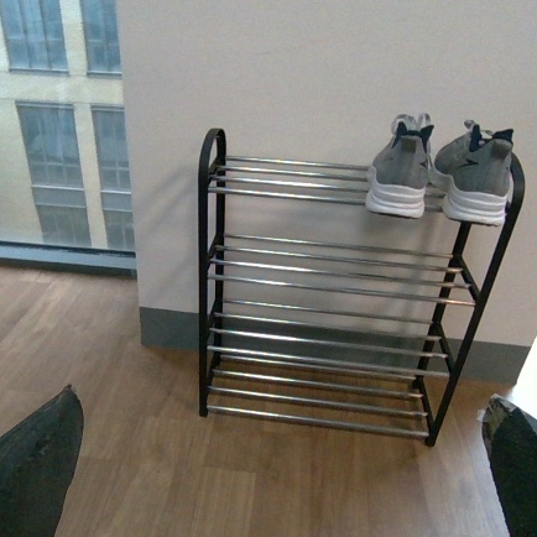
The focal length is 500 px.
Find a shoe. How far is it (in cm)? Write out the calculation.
Position in the image: (399, 170)
Edges: (393, 216), (404, 114)
Size in the image = √((404 - 393)² + (216 - 114)²) = 103 px
True size ≈ 13.8 cm
Depth = focal length · true size / size in the image = 500 · 13.8 / 103 = 67.0 cm
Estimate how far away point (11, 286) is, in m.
1.336
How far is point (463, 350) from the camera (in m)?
0.803
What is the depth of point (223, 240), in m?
0.923
